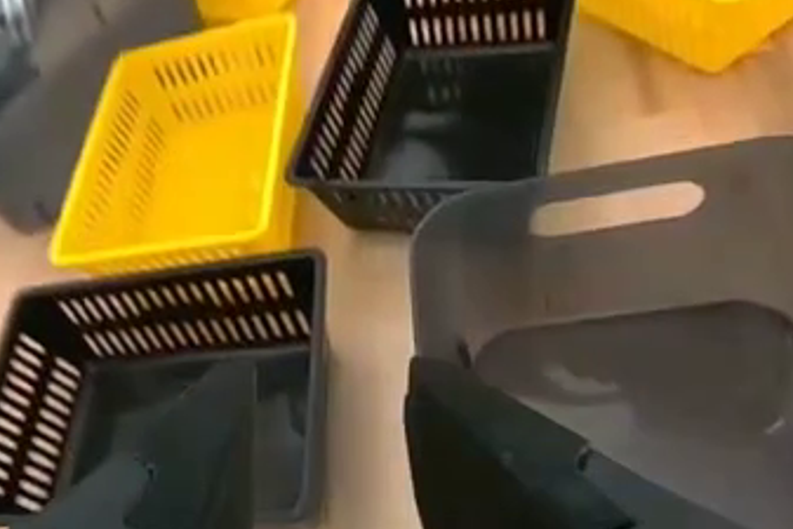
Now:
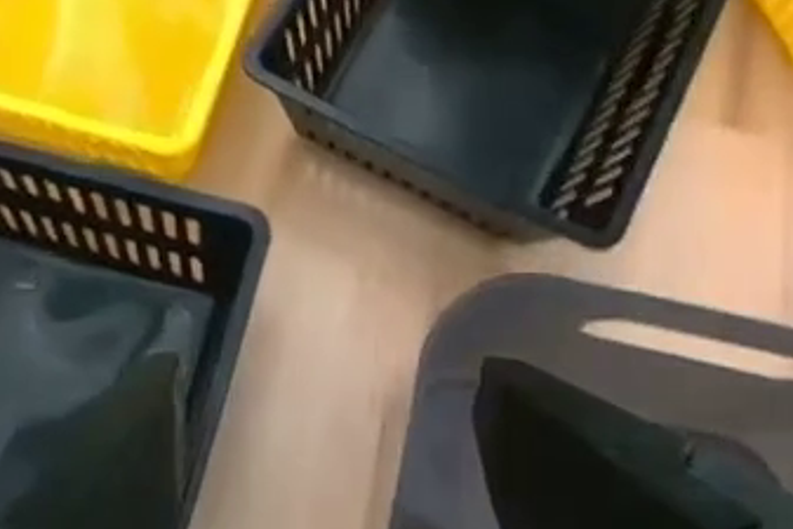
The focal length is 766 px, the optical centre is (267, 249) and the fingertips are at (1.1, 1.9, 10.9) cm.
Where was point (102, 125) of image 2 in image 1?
[216, 237]
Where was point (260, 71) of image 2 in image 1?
[295, 178]
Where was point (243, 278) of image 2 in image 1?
[314, 302]
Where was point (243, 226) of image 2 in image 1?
[309, 262]
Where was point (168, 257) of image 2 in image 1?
[281, 318]
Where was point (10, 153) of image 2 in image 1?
[166, 274]
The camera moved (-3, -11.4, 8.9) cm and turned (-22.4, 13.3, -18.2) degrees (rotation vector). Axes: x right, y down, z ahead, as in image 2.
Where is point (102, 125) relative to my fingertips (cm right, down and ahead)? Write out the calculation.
Same point in image 1: (216, 237)
Lens distortion: small
Corrected for the turn = (216, 237) rotated by (22.4, -13.3, 18.2) degrees = (78, -134)
Shift in y = -134 - 125 = -259 px
Pixels from centre = -134 - 249 = -383 px
Depth = (focal length * move down - pixels from centre * move ahead) / shift = (766 * (-11.4) - (-383) * 8.9) / (-259) = (-8732.4 - (-3408.7)) / (-259) = -5323.7 / (-259) = 20.6 cm
Right of the camera = (x - centre x) * depth / focal length = (102 - 267) * 20.6 / 766 = -4.4 cm
Down from the camera = (y - centre y) * depth / focal length = (125 - 249) * 20.6 / 766 = -3.3 cm
From the fingertips = (right, down, depth) - fingertips = (-4.4, -3.3, 20.6) - (1.1, 1.9, 10.9) = (-5.5, -5.2, 9.7) cm
Is that point where the fingertips would close? no
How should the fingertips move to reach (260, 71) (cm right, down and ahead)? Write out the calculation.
Same point in image 1: (295, 178)
Lens distortion: small
Corrected for the turn = (295, 178) rotated by (22.4, -13.3, 18.2) degrees = (185, -169)
Shift in y = -169 - 71 = -240 px
Pixels from centre = -169 - 249 = -418 px
Depth = (focal length * move down - pixels from centre * move ahead) / shift = (766 * (-11.4) - (-418) * 8.9) / (-240) = (-8732.4 - (-3720.2)) / (-240) = -5012.2 / (-240) = 20.9 cm
Right of the camera = (x - centre x) * depth / focal length = (260 - 267) * 20.9 / 766 = -0.2 cm
Down from the camera = (y - centre y) * depth / focal length = (71 - 249) * 20.9 / 766 = -4.9 cm
From the fingertips = (right, down, depth) - fingertips = (-0.2, -4.9, 20.9) - (1.1, 1.9, 10.9) = (-1.3, -6.8, 10.0) cm
Is that point where the fingertips would close? no
